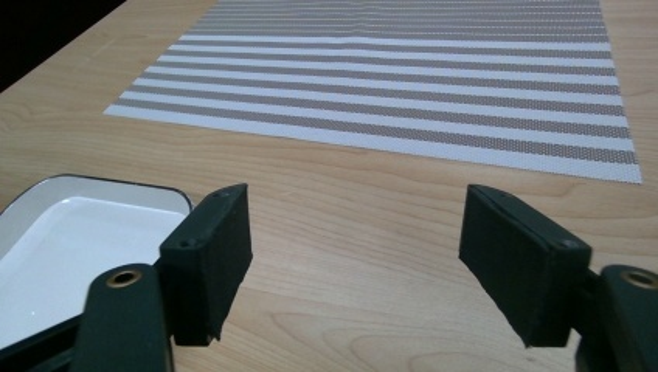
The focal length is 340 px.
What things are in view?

A white tray with a dark rim, a striped placemat, a wooden table and two dark gripper fingers are in view.

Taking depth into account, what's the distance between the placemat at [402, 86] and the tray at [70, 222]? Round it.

Roughly 0.28 metres in a straight line.

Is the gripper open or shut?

The gripper is open.

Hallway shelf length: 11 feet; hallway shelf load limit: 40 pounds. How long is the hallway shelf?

The hallway shelf is 11 feet long.

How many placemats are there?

There is one placemat.

